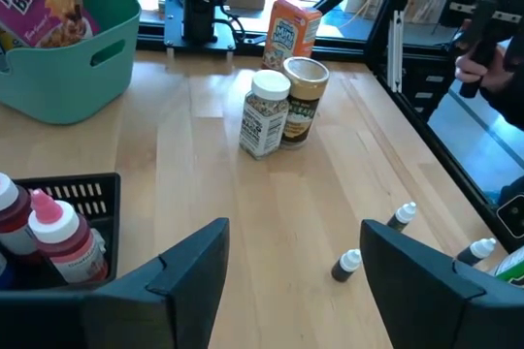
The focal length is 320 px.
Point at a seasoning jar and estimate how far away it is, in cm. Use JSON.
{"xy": [265, 112], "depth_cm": 36.8}
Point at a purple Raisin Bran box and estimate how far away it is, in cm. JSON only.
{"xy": [49, 23], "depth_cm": 34.9}
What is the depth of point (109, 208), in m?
0.32
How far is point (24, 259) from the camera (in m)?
0.27
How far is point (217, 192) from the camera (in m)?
0.38
